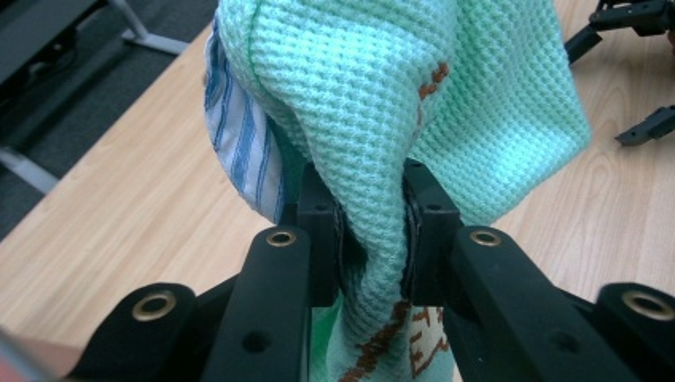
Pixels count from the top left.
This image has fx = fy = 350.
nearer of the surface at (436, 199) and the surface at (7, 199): the surface at (436, 199)
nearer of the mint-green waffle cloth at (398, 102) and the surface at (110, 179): the mint-green waffle cloth at (398, 102)
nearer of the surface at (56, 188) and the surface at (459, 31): the surface at (459, 31)
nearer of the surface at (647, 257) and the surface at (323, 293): the surface at (323, 293)
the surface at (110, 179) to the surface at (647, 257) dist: 479mm
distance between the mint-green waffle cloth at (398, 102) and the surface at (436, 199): 25mm
